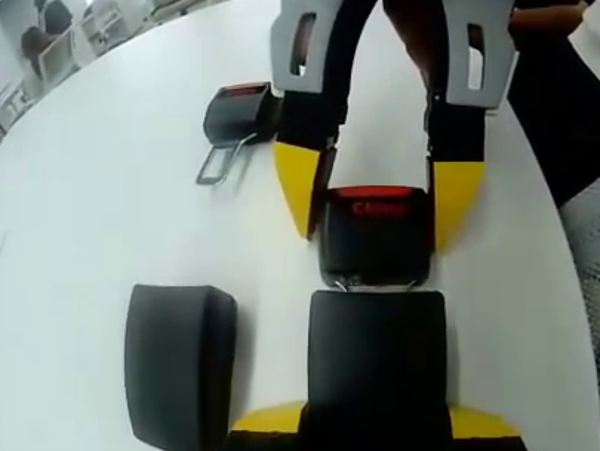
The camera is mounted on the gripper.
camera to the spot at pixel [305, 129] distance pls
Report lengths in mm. 131 millimetres.
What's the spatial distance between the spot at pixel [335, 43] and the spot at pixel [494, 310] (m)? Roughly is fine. 0.14 metres.
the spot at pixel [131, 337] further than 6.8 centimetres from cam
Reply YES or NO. YES.
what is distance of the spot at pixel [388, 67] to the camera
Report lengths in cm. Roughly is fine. 23 centimetres.
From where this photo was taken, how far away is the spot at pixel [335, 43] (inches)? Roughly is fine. 5 inches.
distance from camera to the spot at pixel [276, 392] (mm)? 127 millimetres.
